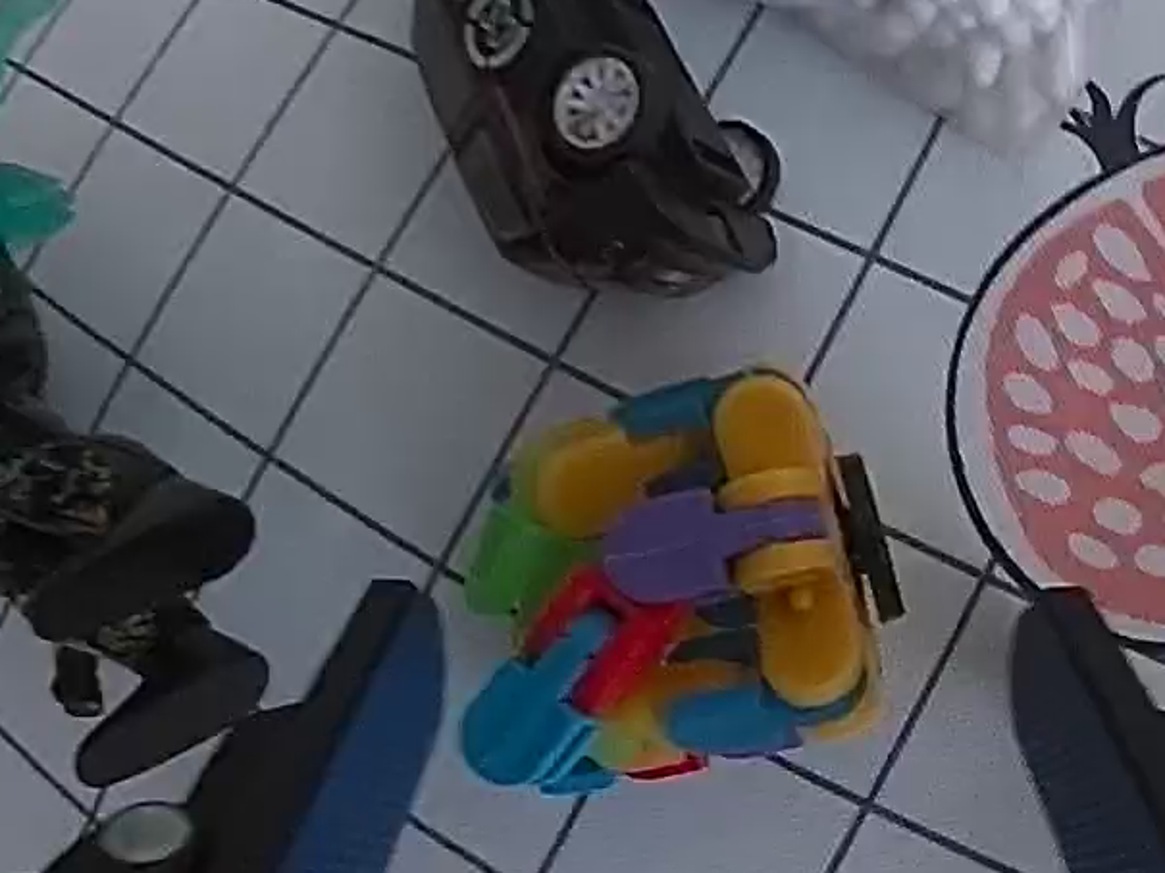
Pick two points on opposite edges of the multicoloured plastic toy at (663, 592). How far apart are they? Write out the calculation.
Actual size ≈ 3.5 cm
Opposite edges: (620, 402), (702, 765)
Apparent size = √((702 − 620)² + (765 − 402)²) = 372 px
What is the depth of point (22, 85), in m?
0.178
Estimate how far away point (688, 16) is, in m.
0.160
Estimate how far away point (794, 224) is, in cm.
14.8
